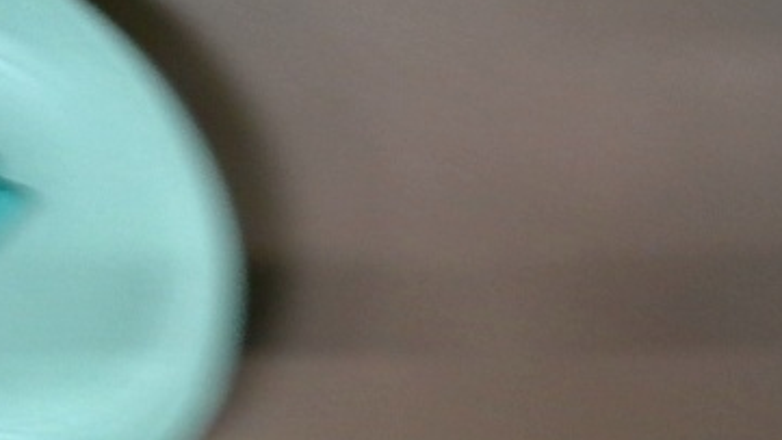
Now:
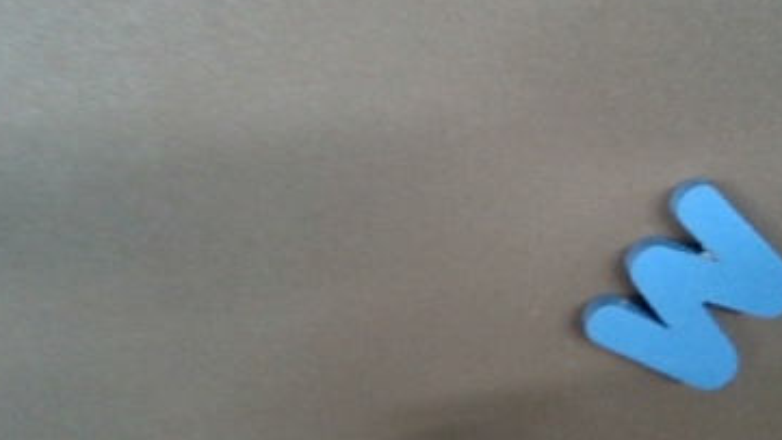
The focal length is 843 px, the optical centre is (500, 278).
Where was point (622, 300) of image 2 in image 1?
out of view
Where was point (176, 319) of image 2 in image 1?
out of view
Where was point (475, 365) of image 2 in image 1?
out of view
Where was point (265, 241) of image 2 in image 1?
out of view
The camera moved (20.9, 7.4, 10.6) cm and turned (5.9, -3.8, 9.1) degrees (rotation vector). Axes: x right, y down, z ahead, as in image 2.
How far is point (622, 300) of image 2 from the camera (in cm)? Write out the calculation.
In image 1: out of view, so can't triangulate
Depth ≈ 17.3 cm
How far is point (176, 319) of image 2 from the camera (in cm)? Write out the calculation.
In image 1: out of view, so can't triangulate
Depth ≈ 18.0 cm
